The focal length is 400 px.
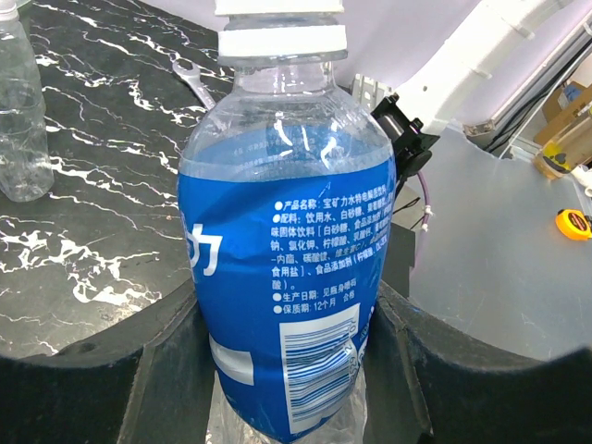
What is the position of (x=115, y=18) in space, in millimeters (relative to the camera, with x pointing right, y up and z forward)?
(-293, 329, 644)

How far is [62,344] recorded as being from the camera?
35.5 centimetres

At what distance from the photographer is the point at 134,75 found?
1.918 ft

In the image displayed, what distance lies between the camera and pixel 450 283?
0.554 m

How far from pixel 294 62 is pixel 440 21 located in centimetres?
71.0

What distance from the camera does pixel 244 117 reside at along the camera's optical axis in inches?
3.56

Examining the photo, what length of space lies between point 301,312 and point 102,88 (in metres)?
0.570

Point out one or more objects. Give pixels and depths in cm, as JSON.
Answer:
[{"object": "blue-labelled bottle", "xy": [289, 231], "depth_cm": 8.5}]

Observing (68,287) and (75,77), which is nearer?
(68,287)

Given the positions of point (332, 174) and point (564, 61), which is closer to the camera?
point (332, 174)

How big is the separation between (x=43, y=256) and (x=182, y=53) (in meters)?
0.409

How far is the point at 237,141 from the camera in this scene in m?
0.088

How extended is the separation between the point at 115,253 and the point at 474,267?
485 mm

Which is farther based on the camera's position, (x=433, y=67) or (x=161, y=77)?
(x=161, y=77)

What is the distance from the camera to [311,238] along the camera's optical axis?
86mm

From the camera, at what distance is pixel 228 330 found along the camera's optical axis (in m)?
0.098

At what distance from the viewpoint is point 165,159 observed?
514 millimetres

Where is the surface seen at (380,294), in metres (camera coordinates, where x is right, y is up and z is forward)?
(0.024, -0.020, 0.112)
